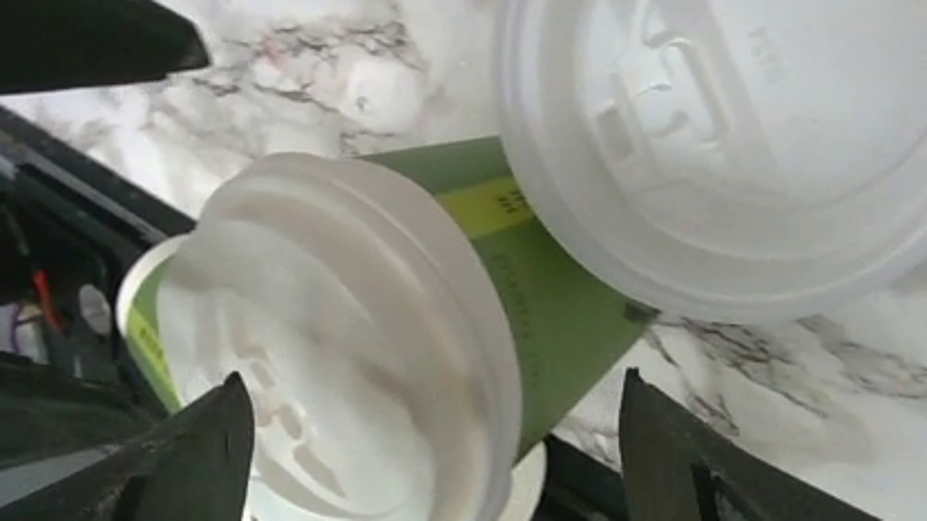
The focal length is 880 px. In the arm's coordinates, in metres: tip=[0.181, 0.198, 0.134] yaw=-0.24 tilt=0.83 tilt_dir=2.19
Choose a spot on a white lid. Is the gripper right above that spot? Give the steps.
White lid: at (767, 21)
Spot straight below the gripper: (480, 377)
Offset right in the picture ~ 0.026 m
Offset up in the picture ~ 0.060 m
Picture right, in the arm's axes = (cos(yaw), sin(yaw)) = (cos(-0.24), sin(-0.24)) = (0.971, -0.238)
Picture up, in the arm's axes = (-sin(yaw), cos(yaw)) = (0.238, 0.971)
Move = offset right * picture right + offset up * picture up = 0.026 * (0.971, -0.238) + 0.060 * (0.238, 0.971) = (0.040, 0.052) m
New position = tip + move = (0.181, 0.198) + (0.040, 0.052) = (0.221, 0.250) m
Distance to move = sqrt(0.040**2 + 0.052**2) = 0.066 m
Lined up (within 0.02 m)? 0.066 >= 0.02, so no
